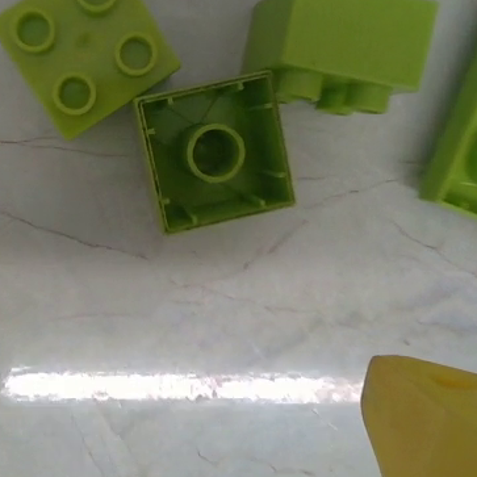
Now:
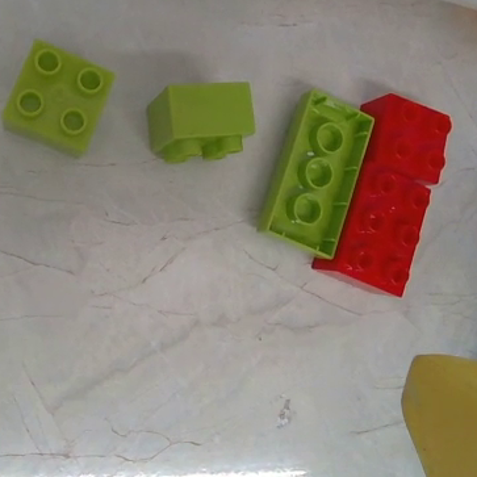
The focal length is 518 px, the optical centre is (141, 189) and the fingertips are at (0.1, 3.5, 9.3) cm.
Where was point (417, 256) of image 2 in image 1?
out of view
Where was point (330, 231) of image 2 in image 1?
out of view
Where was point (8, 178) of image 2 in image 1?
[49, 124]
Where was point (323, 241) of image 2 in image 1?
out of view
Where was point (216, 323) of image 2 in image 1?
[345, 323]
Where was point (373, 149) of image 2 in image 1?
out of view
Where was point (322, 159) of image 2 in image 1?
out of view
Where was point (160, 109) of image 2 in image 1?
[274, 11]
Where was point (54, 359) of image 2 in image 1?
[122, 369]
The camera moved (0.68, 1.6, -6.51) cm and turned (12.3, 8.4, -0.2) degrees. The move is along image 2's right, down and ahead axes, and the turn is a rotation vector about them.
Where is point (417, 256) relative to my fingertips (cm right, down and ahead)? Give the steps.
In image 1: out of view, so can't triangulate
Depth ~ 23.3 cm
Right of the camera ~ 12.6 cm
Down from the camera ~ 3.0 cm
From the fingertips = (right, down, depth) - fingertips = (12.6, 3.0, 23.3) - (0.1, 3.5, 9.3) = (12.5, -0.5, 14.0) cm
Would closing now pinch that exact spot? no
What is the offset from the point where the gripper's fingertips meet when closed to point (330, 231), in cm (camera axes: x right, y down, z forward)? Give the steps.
In image 1: out of view, so can't triangulate
Depth ~ 21.1 cm
Right of the camera = (x - centre x) * depth / focal length = (330 - 141) * 21.1 / 518 = 7.7 cm
Down from the camera = (y - centre y) * depth / focal length = (231 - 189) * 21.1 / 518 = 1.7 cm
From the fingertips = (right, down, depth) - fingertips = (7.7, 1.7, 21.1) - (0.1, 3.5, 9.3) = (7.6, -1.8, 11.8) cm
Would closing now pinch that exact spot? no
